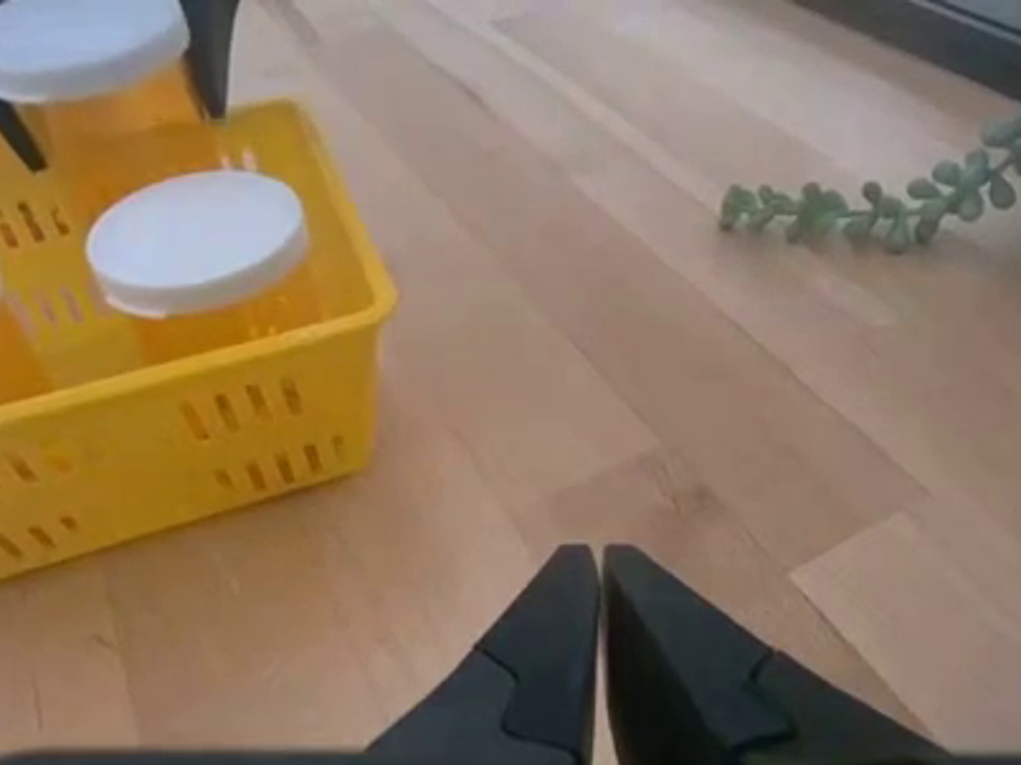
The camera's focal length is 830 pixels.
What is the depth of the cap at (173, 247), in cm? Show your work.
Real size ~ 4.4 cm
Edge pixels: (93, 268), (302, 216)
Apparent size = sqrt((302 - 93)**2 + (268 - 216)**2) = 215 px
Distance = focal length * real size / apparent size = 830 * 4.4 / 215 = 17.0 cm
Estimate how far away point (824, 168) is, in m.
0.319
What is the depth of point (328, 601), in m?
0.193
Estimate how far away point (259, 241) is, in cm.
17.4
